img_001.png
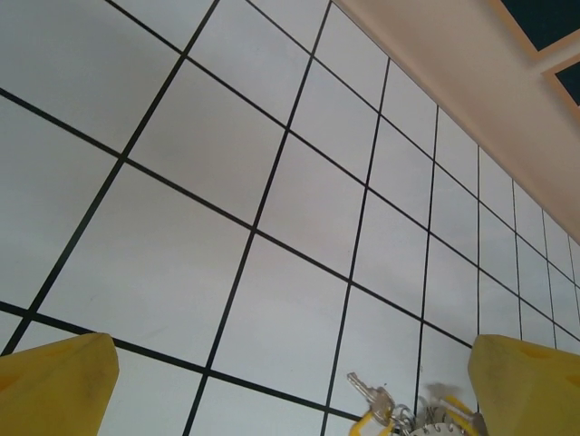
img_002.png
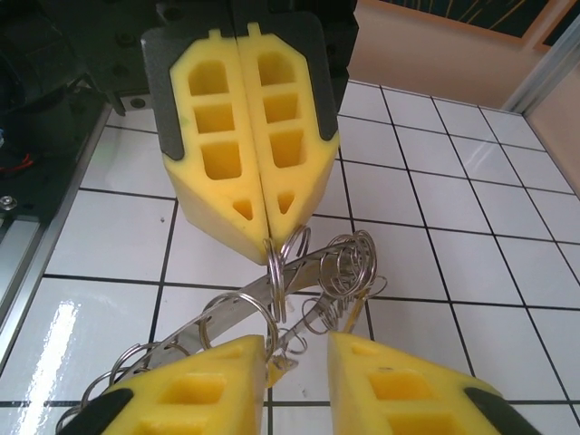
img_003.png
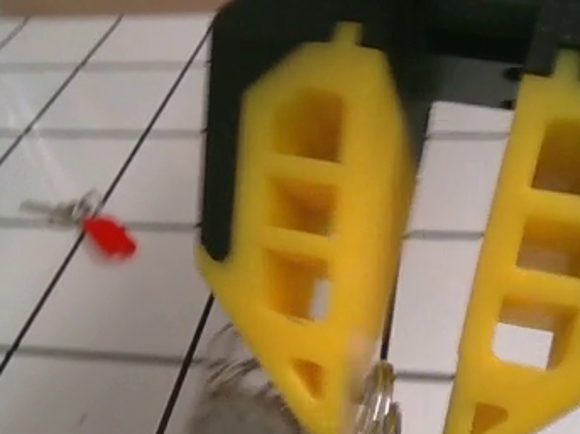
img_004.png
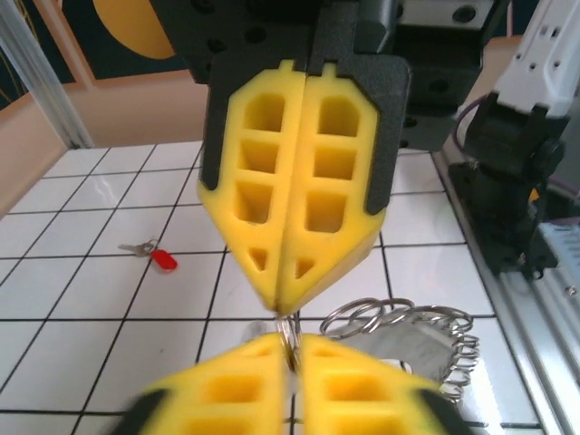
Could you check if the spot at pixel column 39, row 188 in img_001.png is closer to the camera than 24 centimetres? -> yes
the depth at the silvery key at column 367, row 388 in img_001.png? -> about 28.7 centimetres
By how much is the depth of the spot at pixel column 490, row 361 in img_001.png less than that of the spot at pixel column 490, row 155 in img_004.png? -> 29.3 centimetres
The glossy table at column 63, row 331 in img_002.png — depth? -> about 28.3 centimetres
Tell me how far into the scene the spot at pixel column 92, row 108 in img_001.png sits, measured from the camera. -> about 22.0 centimetres
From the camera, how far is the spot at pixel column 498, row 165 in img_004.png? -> about 37.7 centimetres
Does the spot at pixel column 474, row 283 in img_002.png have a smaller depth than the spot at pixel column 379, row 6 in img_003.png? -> no
